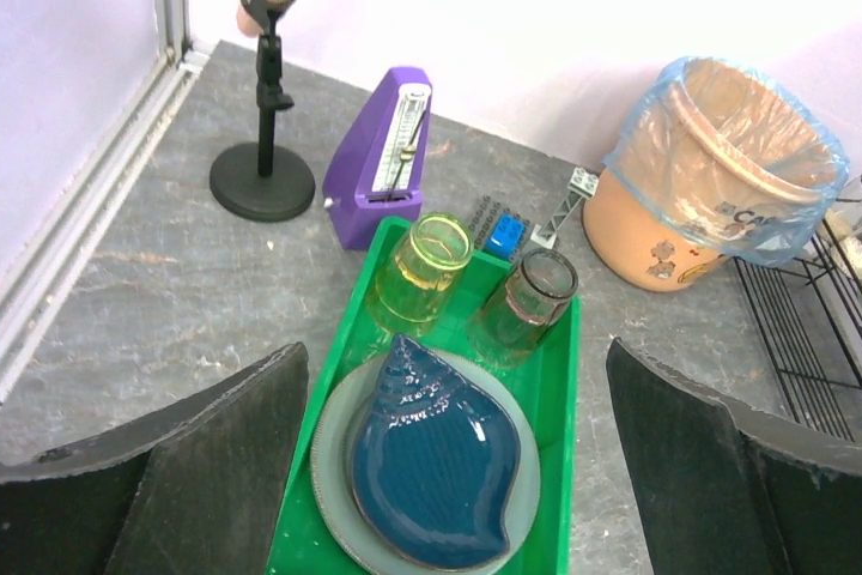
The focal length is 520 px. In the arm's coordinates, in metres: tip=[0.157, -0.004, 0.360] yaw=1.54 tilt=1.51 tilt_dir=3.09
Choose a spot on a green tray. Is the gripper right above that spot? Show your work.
Green tray: pixel (307, 554)
Where the gripper would land: (306, 553)
Offset right in the image ≈ 0.000 m
Offset up in the image ≈ 0.000 m
Image right, in the arm's axes = (cos(yaw), sin(yaw)) = (cos(1.54), sin(1.54)) = (0.031, 1.000)
Image up, in the arm's axes = (-sin(yaw), cos(yaw)) = (-1.000, 0.031)
Move = offset right * image right + offset up * image up = 0.000 * (0.031, 1.000) + 0.000 * (-1.000, 0.031) = (0.000, 0.000) m
Target = tip + move = (0.157, -0.004) + (0.000, 0.000) = (0.157, -0.004) m
Length of the move = sqrt(0.000^2 + 0.000^2) = 0.000 m
Lined up (within 0.02 m)? 0.000 < 0.02, so yes
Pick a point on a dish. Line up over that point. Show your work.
Dish: pixel (357, 538)
Where the gripper would land: (306, 553)
Offset right in the image ≈ 0.036 m
Offset up in the image ≈ 0.011 m
Image right, in the arm's axes = (cos(yaw), sin(yaw)) = (cos(1.54), sin(1.54)) = (0.031, 1.000)
Image up, in the arm's axes = (-sin(yaw), cos(yaw)) = (-1.000, 0.031)
Move = offset right * image right + offset up * image up = 0.036 * (0.031, 1.000) + 0.011 * (-1.000, 0.031) = (-0.010, 0.036) m
Target = tip + move = (0.157, -0.004) + (-0.010, 0.036) = (0.147, 0.032) m
Length of the move = sqrt((-0.010)^2 + 0.036^2) = 0.037 m
Lined up before the move (within 0.02 m)? 0.037 >= 0.02, so no
